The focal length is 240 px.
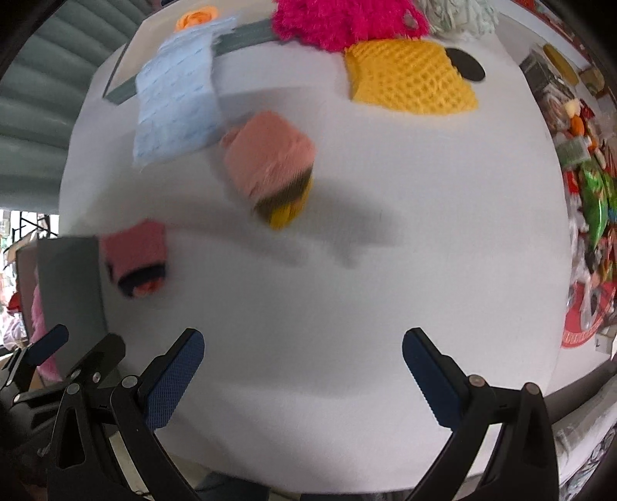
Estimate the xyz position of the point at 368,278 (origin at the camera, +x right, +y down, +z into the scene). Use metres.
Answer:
(0.048, 0.012, 0.173)

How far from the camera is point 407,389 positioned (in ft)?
0.564

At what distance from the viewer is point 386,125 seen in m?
0.163

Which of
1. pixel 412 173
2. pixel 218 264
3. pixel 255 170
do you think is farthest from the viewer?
pixel 218 264

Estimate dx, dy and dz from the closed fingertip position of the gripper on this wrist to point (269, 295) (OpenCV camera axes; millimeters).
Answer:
(-28, -11, 54)

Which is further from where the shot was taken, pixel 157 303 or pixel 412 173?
pixel 157 303

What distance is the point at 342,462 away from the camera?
18.3 centimetres

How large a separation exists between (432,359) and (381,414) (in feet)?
0.470

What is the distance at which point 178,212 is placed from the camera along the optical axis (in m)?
0.193

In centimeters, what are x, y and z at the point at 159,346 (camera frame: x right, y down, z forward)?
(-15.2, 8.8, 20.6)

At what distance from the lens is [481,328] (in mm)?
160

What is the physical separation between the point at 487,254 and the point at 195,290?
25.5 cm

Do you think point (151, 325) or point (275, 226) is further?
point (151, 325)

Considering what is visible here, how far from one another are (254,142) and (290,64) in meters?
0.123

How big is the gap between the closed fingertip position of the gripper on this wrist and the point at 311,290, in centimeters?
5.2

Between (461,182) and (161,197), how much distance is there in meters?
0.273

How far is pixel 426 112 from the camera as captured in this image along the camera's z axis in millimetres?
153

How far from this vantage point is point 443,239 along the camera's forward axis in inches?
6.41

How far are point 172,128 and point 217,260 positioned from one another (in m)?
0.135

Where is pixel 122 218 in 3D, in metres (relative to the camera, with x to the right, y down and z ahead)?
(-0.205, -0.050, 0.206)

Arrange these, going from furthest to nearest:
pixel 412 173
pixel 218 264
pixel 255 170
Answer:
1. pixel 218 264
2. pixel 412 173
3. pixel 255 170

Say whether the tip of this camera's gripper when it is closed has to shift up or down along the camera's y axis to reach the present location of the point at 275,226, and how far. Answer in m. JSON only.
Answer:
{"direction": "up", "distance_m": 0.062}

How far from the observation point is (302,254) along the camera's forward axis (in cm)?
17.8

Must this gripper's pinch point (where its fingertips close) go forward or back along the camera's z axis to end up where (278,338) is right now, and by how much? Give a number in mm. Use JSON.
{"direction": "forward", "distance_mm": 55}

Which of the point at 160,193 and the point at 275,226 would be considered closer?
the point at 275,226

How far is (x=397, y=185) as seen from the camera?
0.166 m

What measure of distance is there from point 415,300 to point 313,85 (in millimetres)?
204
